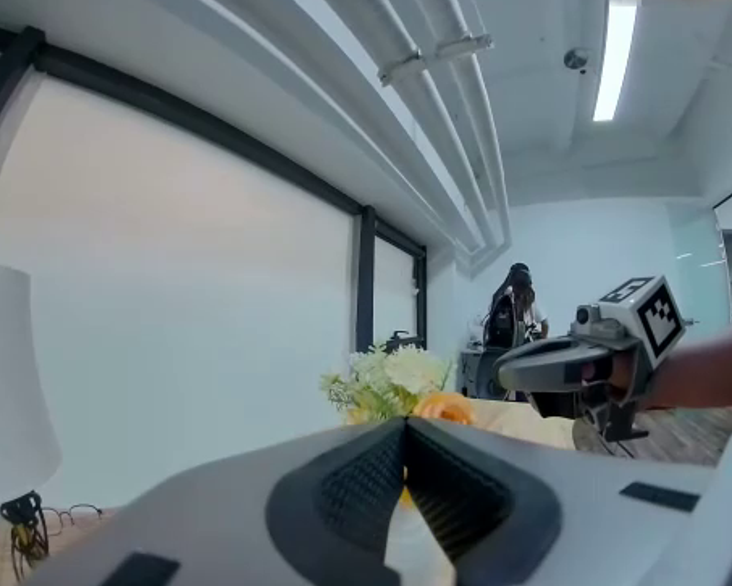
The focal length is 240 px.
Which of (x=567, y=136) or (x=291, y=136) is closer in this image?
(x=291, y=136)

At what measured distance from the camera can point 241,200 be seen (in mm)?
868

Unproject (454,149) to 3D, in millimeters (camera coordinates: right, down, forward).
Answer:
(435, -740, 1082)

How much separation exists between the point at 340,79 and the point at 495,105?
2.066m

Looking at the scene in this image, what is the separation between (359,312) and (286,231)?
565mm

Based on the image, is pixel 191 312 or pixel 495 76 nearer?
pixel 191 312

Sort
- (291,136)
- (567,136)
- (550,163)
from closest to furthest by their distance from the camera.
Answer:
1. (291,136)
2. (567,136)
3. (550,163)

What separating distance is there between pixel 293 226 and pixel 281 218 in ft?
0.213

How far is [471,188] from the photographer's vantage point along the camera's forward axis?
143.1cm

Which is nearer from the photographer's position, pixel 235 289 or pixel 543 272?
pixel 235 289

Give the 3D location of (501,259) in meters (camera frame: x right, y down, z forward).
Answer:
(1.557, -0.401, 2.529)

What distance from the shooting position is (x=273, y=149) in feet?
2.968

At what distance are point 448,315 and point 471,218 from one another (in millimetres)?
870

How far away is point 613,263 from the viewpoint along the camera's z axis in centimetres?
178.8

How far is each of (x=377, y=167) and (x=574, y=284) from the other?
7.941 ft

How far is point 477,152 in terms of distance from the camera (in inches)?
99.83

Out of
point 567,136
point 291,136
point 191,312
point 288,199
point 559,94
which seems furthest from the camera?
point 567,136

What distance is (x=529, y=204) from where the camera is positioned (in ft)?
7.841

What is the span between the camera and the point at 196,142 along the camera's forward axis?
705mm

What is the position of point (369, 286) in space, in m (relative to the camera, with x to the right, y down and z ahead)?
(0.017, -0.037, 1.380)

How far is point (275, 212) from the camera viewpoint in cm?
99.2

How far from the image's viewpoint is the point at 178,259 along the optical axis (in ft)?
2.271

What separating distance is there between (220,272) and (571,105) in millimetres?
3056
